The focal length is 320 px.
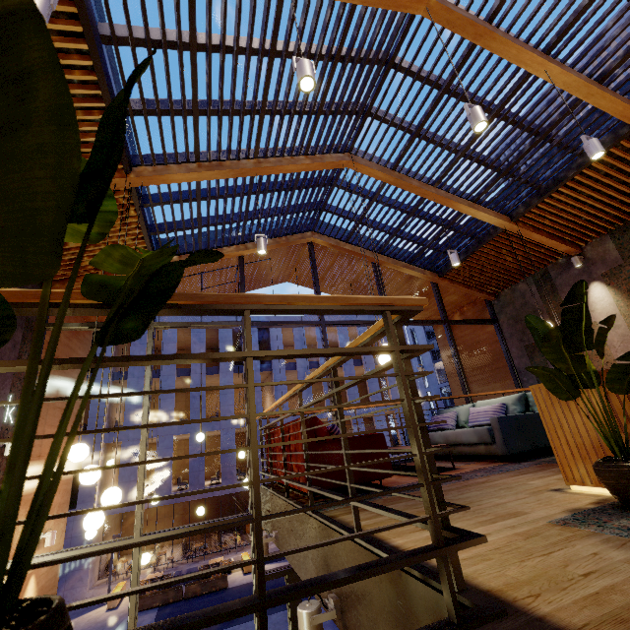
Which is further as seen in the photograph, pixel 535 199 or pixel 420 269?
pixel 420 269

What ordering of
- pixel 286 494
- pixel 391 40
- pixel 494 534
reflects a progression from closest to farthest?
pixel 494 534 < pixel 286 494 < pixel 391 40

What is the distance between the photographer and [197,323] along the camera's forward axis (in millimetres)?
7207

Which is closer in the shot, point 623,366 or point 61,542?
point 623,366

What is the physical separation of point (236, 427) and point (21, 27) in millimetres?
23866

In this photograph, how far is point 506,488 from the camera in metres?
2.76

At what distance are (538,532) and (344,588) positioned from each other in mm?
1243

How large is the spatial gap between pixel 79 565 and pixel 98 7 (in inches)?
957

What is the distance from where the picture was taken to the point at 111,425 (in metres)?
21.4

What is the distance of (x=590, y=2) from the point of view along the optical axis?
4.20 m

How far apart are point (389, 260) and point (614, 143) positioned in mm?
5148

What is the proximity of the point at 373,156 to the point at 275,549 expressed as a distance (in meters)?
23.1

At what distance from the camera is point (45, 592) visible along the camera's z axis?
6.49 metres

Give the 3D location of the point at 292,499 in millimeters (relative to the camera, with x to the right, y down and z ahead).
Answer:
(-249, 2078, 3547)

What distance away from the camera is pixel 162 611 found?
14.1m

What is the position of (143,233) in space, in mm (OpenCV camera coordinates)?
(-3376, -1596, 6191)

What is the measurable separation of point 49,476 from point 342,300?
99 centimetres

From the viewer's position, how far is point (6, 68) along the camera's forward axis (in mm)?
531

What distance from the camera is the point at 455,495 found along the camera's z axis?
9.07 ft

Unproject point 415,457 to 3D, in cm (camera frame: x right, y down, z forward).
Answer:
(37, 53, 117)

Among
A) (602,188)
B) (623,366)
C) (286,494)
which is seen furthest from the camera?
(602,188)

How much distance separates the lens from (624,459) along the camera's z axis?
1.85 meters

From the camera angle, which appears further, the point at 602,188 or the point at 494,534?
the point at 602,188
